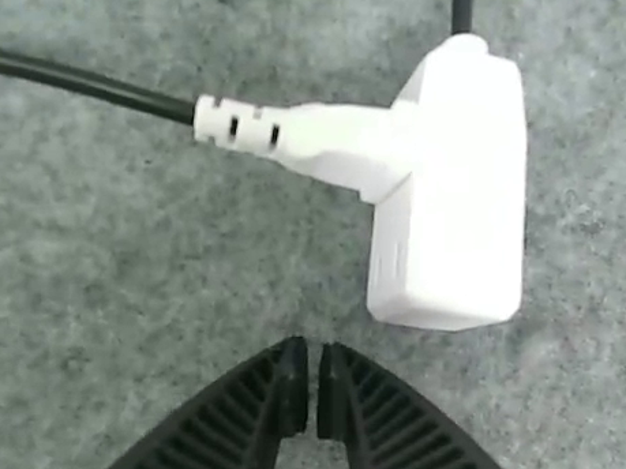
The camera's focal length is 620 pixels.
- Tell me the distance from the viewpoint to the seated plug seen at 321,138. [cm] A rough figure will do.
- The depth is 11 centimetres.
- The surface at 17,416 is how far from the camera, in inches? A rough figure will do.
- Roughly 5 inches from the viewpoint.
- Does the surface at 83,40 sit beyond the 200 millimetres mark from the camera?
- no
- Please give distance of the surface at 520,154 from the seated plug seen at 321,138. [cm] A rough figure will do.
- Looks like 4 centimetres.
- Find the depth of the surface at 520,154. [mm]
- Close to 111 millimetres.
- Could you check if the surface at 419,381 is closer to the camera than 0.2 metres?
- yes
